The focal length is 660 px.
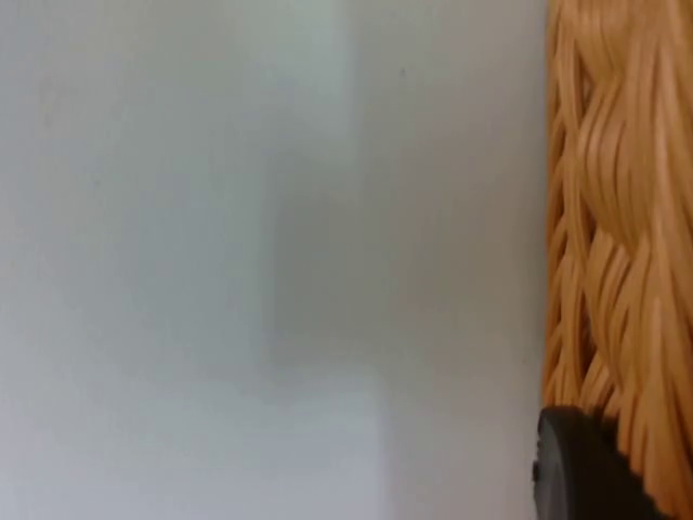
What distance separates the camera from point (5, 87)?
0.386 ft

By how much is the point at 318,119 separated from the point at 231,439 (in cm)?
7.1

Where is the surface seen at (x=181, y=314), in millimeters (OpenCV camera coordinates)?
(-35, 9, 136)

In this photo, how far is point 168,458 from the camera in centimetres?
14.3

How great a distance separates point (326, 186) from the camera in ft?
0.45

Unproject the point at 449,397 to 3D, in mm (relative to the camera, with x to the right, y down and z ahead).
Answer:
(23, 29, 156)

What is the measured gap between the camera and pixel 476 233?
0.485 ft

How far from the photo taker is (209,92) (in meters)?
0.13

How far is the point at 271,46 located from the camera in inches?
5.03

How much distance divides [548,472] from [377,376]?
4.3 centimetres

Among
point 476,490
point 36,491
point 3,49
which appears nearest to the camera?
point 3,49

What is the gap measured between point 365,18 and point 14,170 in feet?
0.23

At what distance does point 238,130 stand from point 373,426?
0.07 meters

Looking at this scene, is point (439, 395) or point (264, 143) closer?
point (264, 143)

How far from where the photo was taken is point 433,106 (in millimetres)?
138

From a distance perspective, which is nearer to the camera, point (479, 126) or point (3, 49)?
point (3, 49)

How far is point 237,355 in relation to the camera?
14.1 centimetres

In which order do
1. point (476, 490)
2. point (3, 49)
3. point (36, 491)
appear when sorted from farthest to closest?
point (476, 490) → point (36, 491) → point (3, 49)

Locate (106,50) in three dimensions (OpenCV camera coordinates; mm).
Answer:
(-44, -40, 121)

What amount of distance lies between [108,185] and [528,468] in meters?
0.12

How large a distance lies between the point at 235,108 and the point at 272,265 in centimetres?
3.2

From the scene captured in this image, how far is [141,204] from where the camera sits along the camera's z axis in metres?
0.13
